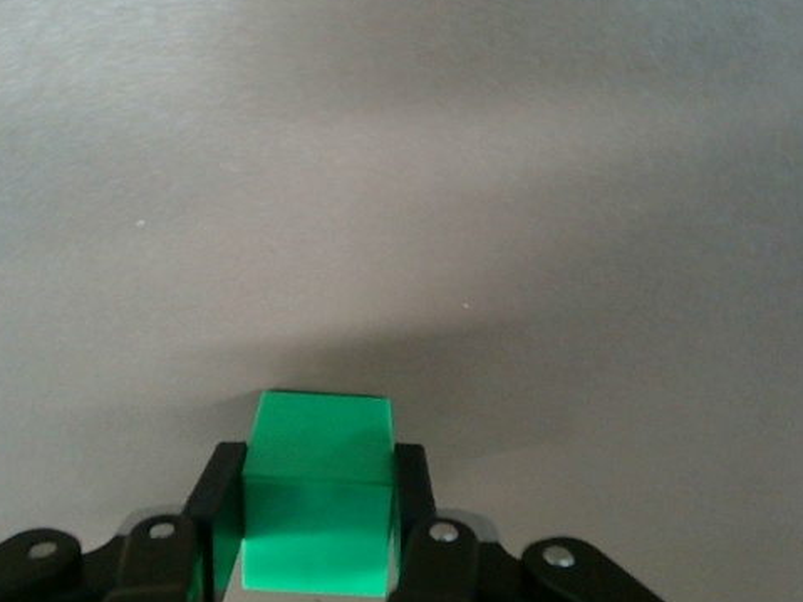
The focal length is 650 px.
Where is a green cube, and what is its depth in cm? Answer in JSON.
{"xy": [317, 500], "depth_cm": 14.9}
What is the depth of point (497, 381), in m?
0.176
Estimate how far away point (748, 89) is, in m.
0.148
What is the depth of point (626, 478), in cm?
18.4
